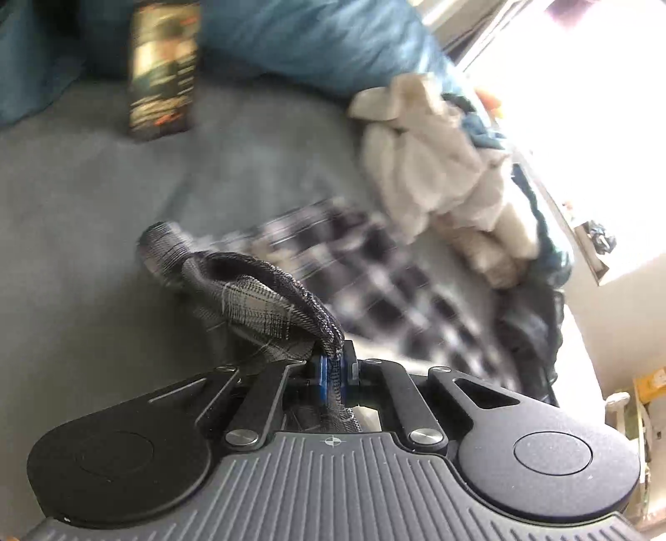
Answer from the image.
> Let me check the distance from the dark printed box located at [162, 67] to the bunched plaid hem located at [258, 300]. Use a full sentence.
The distance of the dark printed box located at [162, 67] from the bunched plaid hem located at [258, 300] is about 281 mm.
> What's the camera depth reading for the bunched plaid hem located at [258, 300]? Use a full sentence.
Looking through the camera, the bunched plaid hem located at [258, 300] is about 152 mm away.
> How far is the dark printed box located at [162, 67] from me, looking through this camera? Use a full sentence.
Looking through the camera, the dark printed box located at [162, 67] is about 235 mm away.
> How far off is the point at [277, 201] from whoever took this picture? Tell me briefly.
The depth at the point at [277, 201] is 327 mm.
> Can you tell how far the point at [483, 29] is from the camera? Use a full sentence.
The point at [483, 29] lies at roughly 1045 mm from the camera.
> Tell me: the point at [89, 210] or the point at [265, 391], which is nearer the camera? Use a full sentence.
Between the point at [265, 391] and the point at [89, 210], the nearer to the camera turns out to be the point at [265, 391].
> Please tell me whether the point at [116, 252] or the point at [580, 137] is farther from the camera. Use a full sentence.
Of the point at [116, 252] and the point at [580, 137], the more remote from the camera is the point at [580, 137].
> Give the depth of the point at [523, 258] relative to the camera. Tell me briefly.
The depth at the point at [523, 258] is 501 mm.
